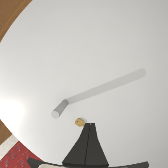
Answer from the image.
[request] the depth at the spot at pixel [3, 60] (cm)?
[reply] Close to 27.1 centimetres.
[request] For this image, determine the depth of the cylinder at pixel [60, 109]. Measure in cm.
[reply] 20.4 centimetres or so.
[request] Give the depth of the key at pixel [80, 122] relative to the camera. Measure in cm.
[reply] 26.6 centimetres, roughly.
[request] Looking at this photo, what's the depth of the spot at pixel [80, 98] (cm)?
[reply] 25.9 centimetres from the camera.
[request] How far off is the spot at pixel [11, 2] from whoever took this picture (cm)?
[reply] Estimated at 114.1 centimetres.
